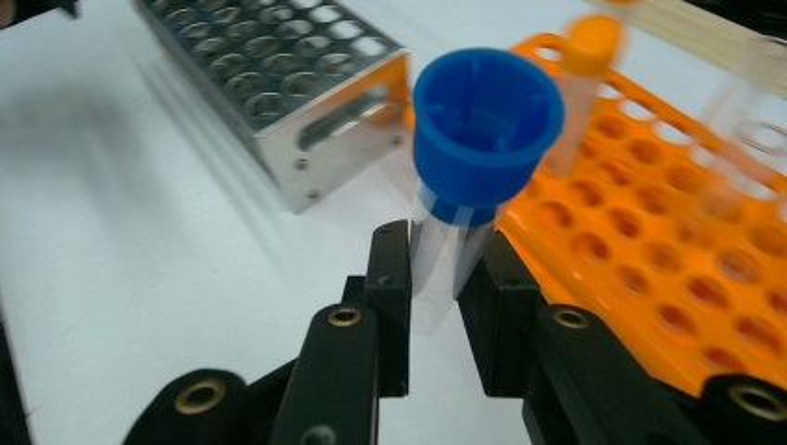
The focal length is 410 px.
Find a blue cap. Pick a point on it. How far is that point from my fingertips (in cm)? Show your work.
Where the fingertips would meet: at (425, 245), depth ≈ 11.2 cm
Blue cap: at (487, 102), depth ≈ 5.8 cm
Forward = object depth - fingertip depth = 5.8 - 11.2 = -5.4 cm
Right of the fingertips ≈ 0.5 cm
Down from the fingertips ≈ -2.4 cm
Distance = √(forward² + right² + down²) = √((-5.4)² + 0.5² + (-2.4)²) = 5.9 cm
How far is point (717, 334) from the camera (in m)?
0.163
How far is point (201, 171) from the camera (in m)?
0.296
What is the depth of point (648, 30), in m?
0.372
